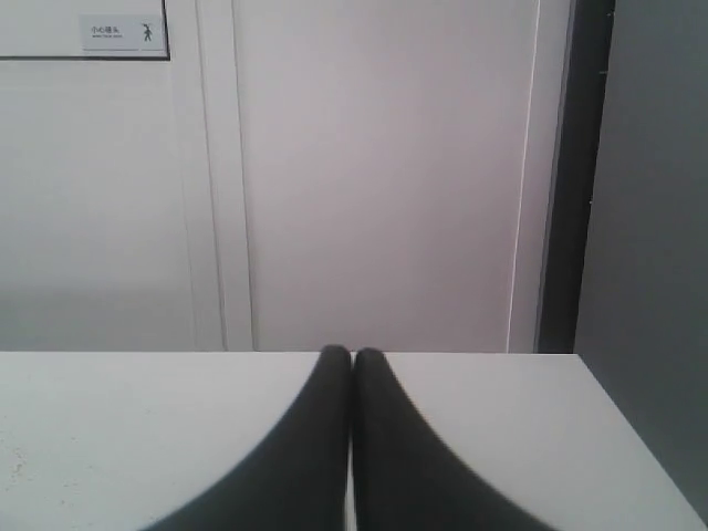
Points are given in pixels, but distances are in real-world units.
distance between pixel (513, 437) and pixel (700, 92) = 396 millimeters
farther-by the dark vertical strip at (570, 178) vs pixel (513, 437) = 400 millimeters
the dark vertical strip at (570, 178) to pixel (254, 405) dist = 649 millimeters
range to pixel (700, 92) = 560 millimeters
